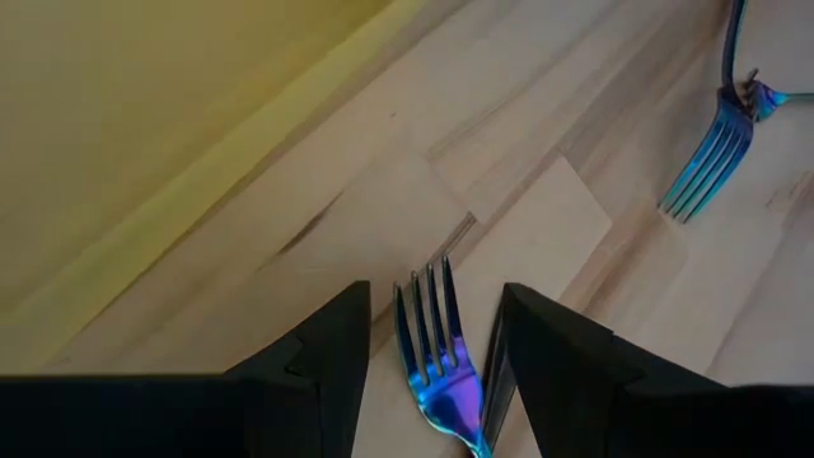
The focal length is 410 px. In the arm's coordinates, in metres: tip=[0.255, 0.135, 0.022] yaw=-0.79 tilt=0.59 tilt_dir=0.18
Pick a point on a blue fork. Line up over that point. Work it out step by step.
Blue fork: at (439, 370)
Where the gripper would land: (402, 300)
Gap right in the image ≈ 0.014 m
Gap up in the image ≈ -0.025 m
Image right, in the arm's axes = (cos(yaw), sin(yaw)) = (cos(-0.79), sin(-0.79)) = (0.704, -0.710)
Image up, in the arm's axes = (-sin(yaw), cos(yaw)) = (0.710, 0.704)
Move = gap right × image right + gap up × image up = 0.014 × (0.704, -0.710) + (-0.025) × (0.710, 0.704) = (-0.008, -0.028) m
Goal = tip + move = (0.255, 0.135) + (-0.008, -0.028) = (0.247, 0.107) m
Length of the move = √((-0.008)² + (-0.028)²) = 0.029 m
Lined up before the move (within 0.02 m)? 0.029 ≥ 0.02, so no
